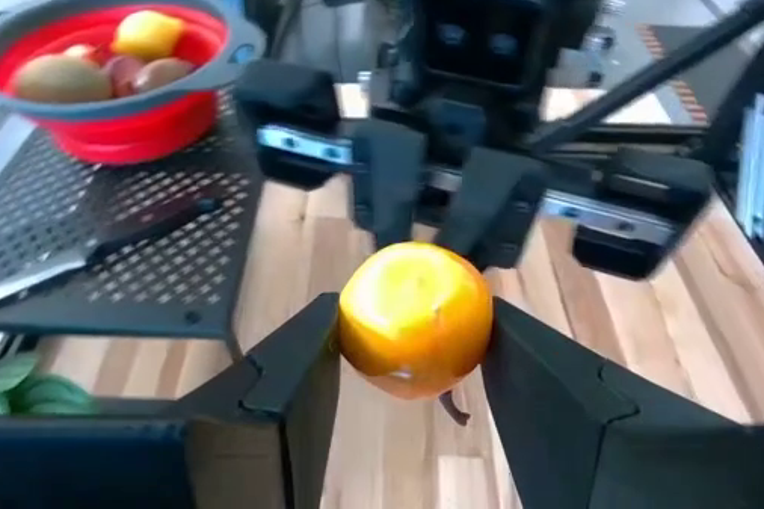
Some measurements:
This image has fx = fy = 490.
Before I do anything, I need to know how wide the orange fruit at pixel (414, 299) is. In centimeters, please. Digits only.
3.0
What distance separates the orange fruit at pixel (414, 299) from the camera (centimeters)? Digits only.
8.9
